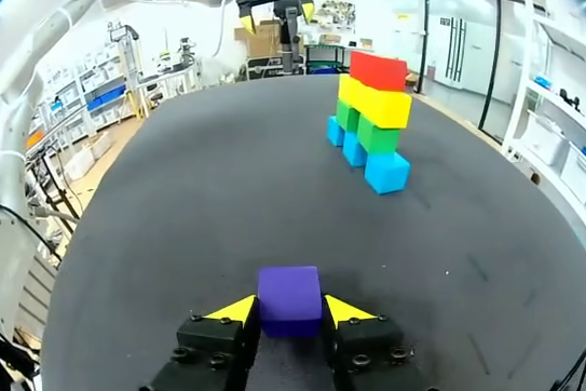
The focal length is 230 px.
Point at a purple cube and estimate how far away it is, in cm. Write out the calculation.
Position in the image: (289, 299)
Endpoints: (259, 302), (321, 301)
Apparent size = √((321 − 259)² + (302 − 301)²) = 62 px
Actual size ≈ 2.7 cm
Distance = focal length × actual size ÷ apparent size = 230 × 2.7 ÷ 62 = 10.0 cm
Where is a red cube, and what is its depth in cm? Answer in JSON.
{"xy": [381, 72], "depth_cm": 15.1}
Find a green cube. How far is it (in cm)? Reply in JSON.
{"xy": [376, 139], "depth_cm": 18.8}
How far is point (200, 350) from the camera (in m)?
0.065
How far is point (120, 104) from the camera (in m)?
2.814
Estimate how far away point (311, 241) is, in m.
0.165
